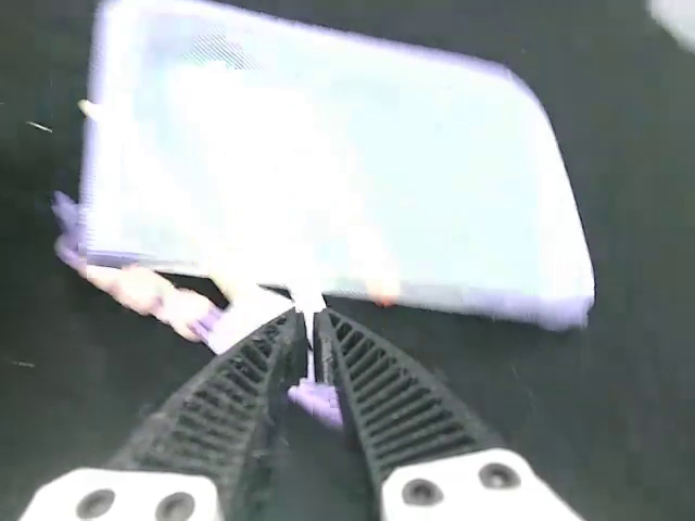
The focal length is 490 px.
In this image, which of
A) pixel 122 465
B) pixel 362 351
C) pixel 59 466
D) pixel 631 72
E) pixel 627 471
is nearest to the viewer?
pixel 122 465

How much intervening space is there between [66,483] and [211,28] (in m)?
0.220

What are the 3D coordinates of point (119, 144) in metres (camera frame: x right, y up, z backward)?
(-0.089, 0.045, -0.200)

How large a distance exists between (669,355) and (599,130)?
0.455 feet

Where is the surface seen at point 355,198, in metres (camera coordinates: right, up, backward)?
(0.007, 0.028, -0.237)

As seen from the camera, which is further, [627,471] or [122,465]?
[627,471]

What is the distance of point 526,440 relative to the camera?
0.738 ft

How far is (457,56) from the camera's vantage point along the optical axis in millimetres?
296

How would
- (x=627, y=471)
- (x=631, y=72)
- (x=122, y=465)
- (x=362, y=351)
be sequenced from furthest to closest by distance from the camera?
(x=631, y=72)
(x=627, y=471)
(x=362, y=351)
(x=122, y=465)

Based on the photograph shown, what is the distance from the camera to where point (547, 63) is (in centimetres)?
31.6

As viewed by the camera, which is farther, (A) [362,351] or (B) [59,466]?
(B) [59,466]

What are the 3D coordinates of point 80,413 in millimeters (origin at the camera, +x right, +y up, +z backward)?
(-92, -56, -176)

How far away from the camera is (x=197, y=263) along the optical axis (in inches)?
7.72

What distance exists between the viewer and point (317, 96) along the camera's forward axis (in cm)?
24.9

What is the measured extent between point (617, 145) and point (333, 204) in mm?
194

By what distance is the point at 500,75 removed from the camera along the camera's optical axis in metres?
0.297

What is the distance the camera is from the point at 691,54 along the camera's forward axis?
36.6 cm

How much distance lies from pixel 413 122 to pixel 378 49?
4.7 cm

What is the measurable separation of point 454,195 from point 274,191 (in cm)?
9.5

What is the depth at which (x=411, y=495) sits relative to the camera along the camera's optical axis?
0.075 meters

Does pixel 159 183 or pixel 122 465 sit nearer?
pixel 122 465

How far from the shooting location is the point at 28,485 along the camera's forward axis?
16.4 centimetres

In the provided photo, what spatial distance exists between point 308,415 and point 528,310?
121 millimetres
